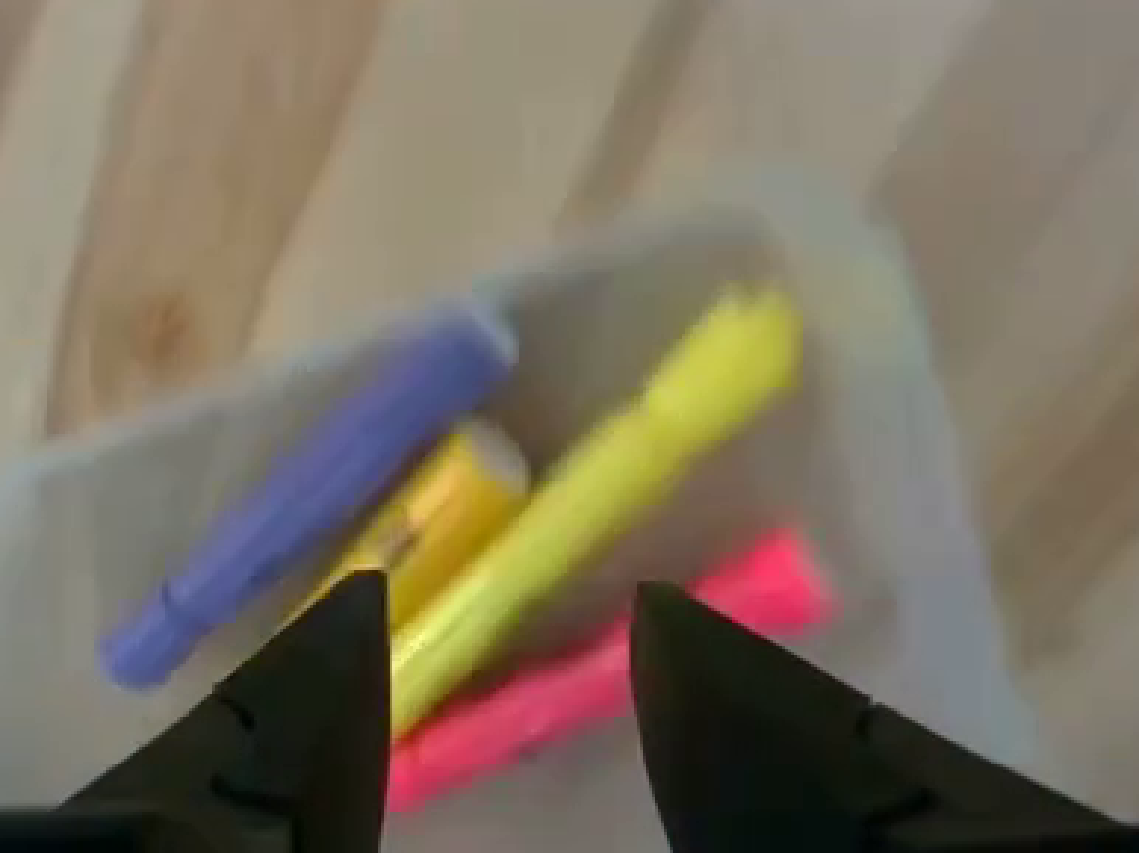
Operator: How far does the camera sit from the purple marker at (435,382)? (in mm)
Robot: The depth is 189mm.
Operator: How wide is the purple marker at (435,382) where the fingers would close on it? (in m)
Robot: About 0.020m, judging by the image.
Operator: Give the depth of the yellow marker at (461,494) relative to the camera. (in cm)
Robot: That's 18.6cm.
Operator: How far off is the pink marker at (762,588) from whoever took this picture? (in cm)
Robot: Roughly 18.3cm from the viewpoint.
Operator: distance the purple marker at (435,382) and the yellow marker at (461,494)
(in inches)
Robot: roughly 0.9in
